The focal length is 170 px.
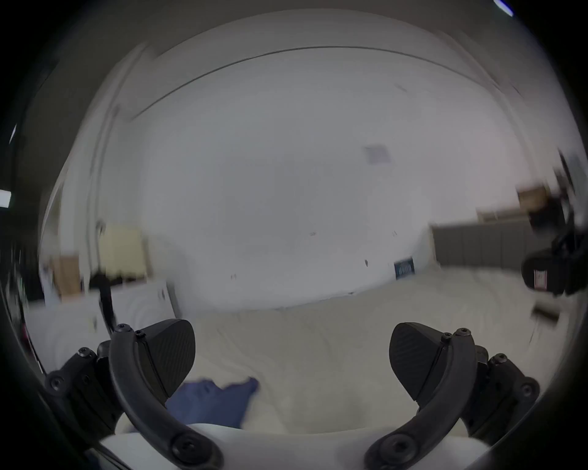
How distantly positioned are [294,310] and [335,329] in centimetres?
37.0

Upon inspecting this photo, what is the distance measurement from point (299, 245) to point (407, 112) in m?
1.672

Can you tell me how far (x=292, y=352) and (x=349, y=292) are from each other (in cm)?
72.2

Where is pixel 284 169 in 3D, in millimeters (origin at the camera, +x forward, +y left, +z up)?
(1227, 72, 490)

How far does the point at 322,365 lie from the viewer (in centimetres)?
46.5

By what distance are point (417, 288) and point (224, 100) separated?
7.247 feet

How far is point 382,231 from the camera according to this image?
117.8cm

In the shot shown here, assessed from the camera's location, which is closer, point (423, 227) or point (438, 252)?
point (438, 252)

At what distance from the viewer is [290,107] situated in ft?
4.065

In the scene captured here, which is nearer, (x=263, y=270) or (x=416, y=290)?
(x=416, y=290)

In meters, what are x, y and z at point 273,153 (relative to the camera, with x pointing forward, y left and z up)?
(1.234, 0.157, 0.635)

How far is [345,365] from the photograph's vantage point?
441 mm

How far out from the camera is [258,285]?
1206 mm

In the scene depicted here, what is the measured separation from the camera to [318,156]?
121.8 cm

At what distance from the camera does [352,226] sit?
1191 millimetres

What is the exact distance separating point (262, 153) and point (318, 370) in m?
1.371

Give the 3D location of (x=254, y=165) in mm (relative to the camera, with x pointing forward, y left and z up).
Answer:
(1240, 308, 542)

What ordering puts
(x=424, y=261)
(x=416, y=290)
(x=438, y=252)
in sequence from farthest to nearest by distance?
(x=424, y=261), (x=438, y=252), (x=416, y=290)

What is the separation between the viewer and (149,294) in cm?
91.2

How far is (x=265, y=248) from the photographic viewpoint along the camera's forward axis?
1.216 metres

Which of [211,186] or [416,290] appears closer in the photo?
[416,290]

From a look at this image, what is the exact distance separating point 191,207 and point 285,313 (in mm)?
1091

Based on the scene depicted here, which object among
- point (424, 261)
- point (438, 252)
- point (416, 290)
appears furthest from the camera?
point (424, 261)
